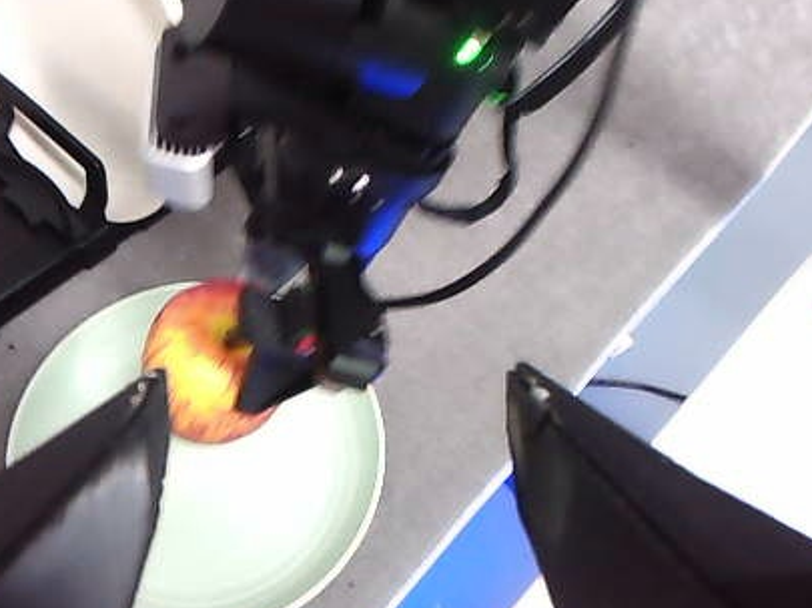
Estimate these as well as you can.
Would the jaws have to travel up or down in the wrist-cam image to be aimed directly at the plate at 265,512? Answer in a sentence.

Move down in the image.

how far the apple from gripper fingers
Tell me briefly.

Around 35.6 cm, I'd say.

Tell me the sideways offset of the plate at 265,512 relative to the end effector. Answer in a sentence.

It comes to 4.0 cm left.

Looking at this photo, what's the depth of the plate at 265,512? Answer in a sentence.

I'd estimate 49.5 cm.

